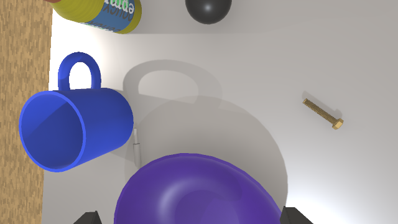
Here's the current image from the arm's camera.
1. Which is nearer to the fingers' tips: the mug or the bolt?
bolt
